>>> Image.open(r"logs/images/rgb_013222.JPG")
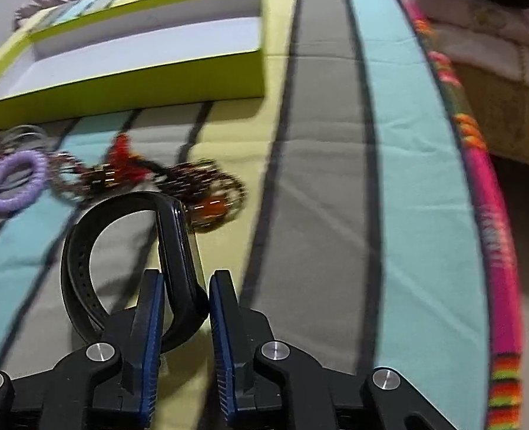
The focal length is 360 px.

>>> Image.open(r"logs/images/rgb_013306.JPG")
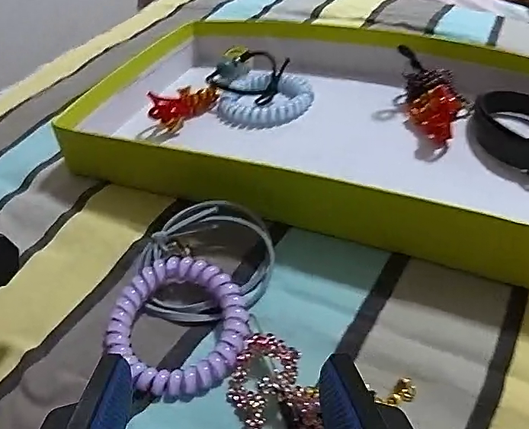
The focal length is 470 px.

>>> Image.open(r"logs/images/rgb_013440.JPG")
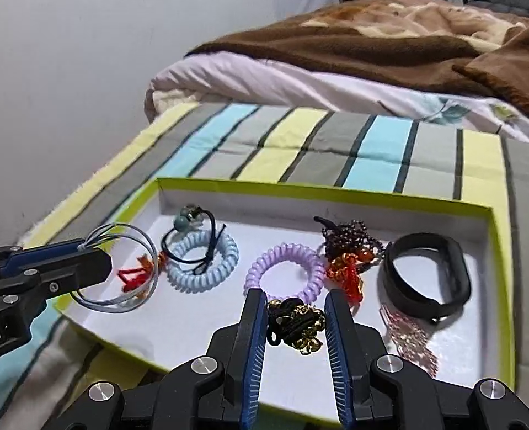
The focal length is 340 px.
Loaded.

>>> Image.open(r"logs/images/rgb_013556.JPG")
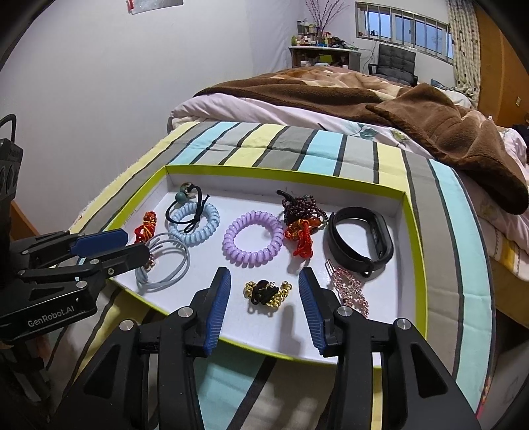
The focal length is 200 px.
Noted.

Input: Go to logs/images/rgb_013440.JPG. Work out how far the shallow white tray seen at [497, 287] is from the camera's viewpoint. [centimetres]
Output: About 16.2 centimeters
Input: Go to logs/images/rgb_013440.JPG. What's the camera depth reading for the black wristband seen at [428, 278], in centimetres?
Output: About 20.2 centimeters
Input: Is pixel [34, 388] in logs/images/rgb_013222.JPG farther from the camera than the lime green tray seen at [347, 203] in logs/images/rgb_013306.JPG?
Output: No
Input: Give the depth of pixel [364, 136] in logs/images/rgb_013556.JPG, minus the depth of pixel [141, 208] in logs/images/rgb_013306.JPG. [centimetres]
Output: 17.2 centimeters
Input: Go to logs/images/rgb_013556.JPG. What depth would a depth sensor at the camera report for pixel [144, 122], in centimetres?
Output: About 102.7 centimeters
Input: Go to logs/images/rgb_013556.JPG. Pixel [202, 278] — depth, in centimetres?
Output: About 16.0 centimeters
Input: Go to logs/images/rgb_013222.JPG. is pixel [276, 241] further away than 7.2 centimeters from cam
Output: Yes
